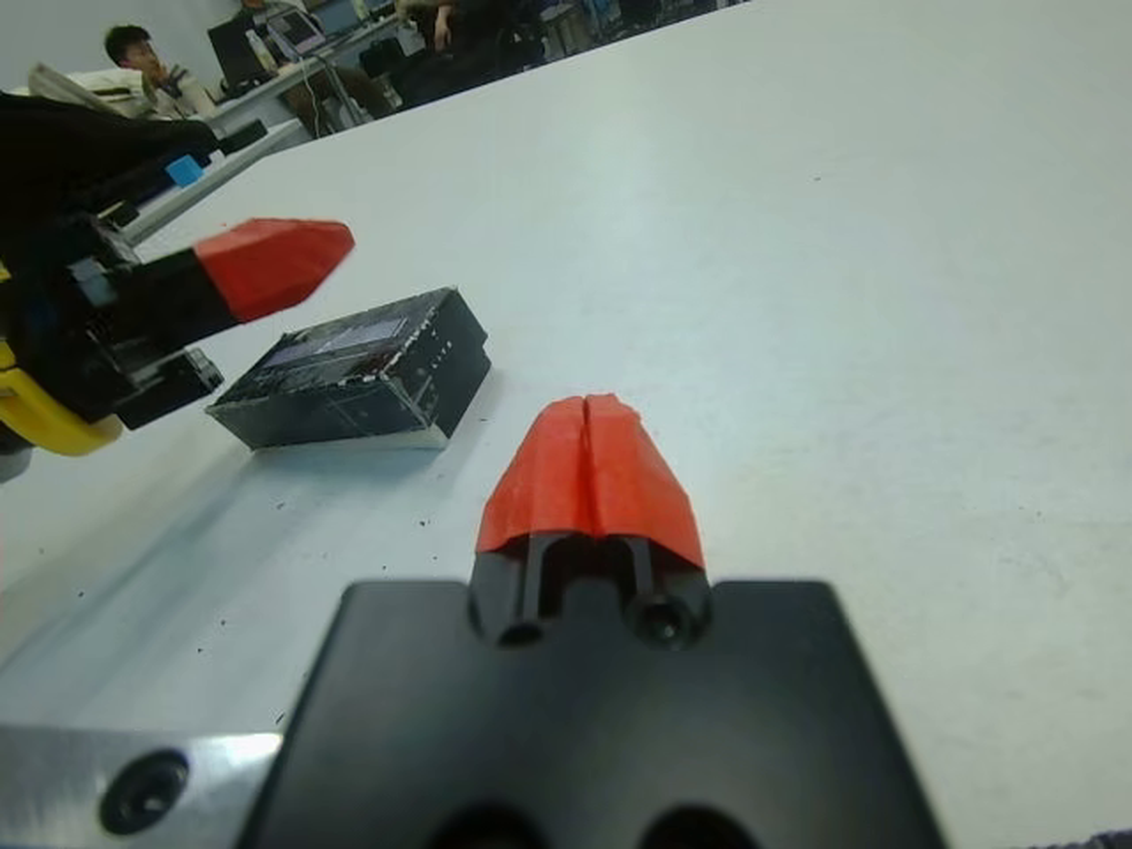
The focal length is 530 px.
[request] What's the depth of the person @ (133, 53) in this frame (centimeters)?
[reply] 174.2 centimeters
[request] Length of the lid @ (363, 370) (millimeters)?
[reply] 120 millimeters
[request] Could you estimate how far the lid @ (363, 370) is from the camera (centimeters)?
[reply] 18.6 centimeters
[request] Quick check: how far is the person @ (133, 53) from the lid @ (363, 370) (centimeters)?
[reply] 253.7 centimeters
